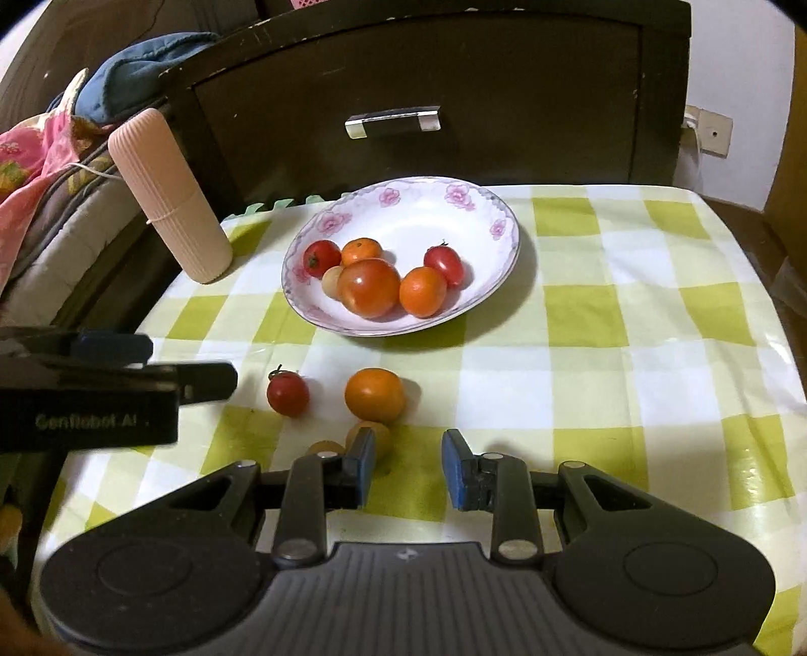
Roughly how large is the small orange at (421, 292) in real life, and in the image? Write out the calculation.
Real size ≈ 3.3 cm
Opposite edges: (411, 314), (433, 269)
Size in pixels = √((433 - 411)² + (314 - 269)²) = 50 px
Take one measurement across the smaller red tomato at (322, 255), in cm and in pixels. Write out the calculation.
Real size ≈ 3.1 cm
Opposite edges: (305, 270), (336, 245)
Size in pixels = √((336 - 305)² + (270 - 245)²) = 40 px
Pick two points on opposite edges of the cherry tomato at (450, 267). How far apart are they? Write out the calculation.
Real size ≈ 3.3 cm
Opposite edges: (429, 248), (463, 279)
Size in pixels = √((463 - 429)² + (279 - 248)²) = 46 px
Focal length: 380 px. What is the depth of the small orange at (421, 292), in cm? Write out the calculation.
Depth = focal length · real size / size in pixels = 380 · 3.3 / 50 = 25.1 cm
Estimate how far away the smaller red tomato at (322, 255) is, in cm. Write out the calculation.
Depth = focal length · real size / size in pixels = 380 · 3.1 / 40 = 29.4 cm
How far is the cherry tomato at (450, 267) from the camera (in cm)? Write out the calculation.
Depth = focal length · real size / size in pixels = 380 · 3.3 / 46 = 27.3 cm
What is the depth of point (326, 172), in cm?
37.9
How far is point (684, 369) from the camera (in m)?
0.193
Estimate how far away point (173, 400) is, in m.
0.126
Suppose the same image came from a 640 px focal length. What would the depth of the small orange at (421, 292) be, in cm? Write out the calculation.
Depth = focal length · real size / size in pixels = 640 · 3.3 / 50 = 42.2 cm
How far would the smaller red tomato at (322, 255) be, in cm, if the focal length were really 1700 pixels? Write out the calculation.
Depth = focal length · real size / size in pixels = 1700 · 3.1 / 40 = 131.8 cm
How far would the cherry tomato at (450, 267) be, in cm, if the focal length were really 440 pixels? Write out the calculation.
Depth = focal length · real size / size in pixels = 440 · 3.3 / 46 = 31.6 cm
